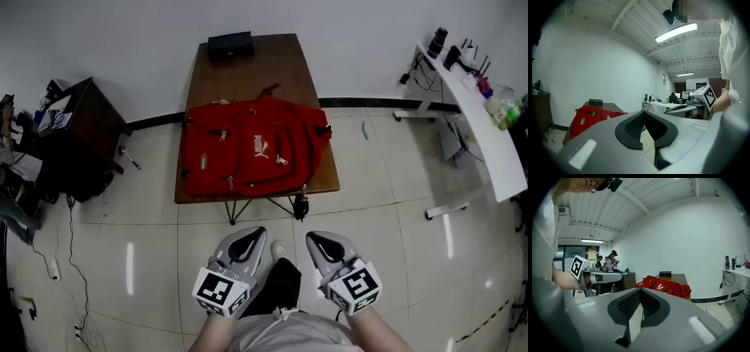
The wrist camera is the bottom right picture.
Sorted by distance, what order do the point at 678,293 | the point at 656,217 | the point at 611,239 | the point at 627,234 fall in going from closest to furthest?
the point at 678,293
the point at 656,217
the point at 627,234
the point at 611,239

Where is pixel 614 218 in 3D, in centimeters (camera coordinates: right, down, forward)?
(-105.0, -180.0, 151.4)

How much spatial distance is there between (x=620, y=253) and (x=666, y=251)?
216.7 cm

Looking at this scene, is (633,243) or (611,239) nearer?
(633,243)

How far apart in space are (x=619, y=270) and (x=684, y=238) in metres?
2.813

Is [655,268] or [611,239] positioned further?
[611,239]

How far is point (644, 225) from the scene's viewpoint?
1466 mm

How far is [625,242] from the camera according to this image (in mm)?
2147

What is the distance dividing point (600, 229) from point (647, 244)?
2231mm

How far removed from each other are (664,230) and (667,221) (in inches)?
11.28

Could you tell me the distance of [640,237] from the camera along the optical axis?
158.4 centimetres

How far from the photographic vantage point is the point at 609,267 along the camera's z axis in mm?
1481

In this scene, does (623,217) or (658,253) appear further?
(623,217)

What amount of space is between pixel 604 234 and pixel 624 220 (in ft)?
5.377

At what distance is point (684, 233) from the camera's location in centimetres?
81.6

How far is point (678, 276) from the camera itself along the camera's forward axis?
81.8 centimetres

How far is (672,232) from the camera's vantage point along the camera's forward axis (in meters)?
0.983

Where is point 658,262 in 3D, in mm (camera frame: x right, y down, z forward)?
(426, -46, 1279)

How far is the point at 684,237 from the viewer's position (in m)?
0.829

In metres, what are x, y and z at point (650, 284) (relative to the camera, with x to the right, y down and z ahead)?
(0.082, 0.198, 0.471)

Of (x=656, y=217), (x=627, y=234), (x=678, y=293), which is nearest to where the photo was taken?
(x=678, y=293)

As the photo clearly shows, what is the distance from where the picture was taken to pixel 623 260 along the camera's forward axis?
7.438ft

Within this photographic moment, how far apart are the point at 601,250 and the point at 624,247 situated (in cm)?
229.3
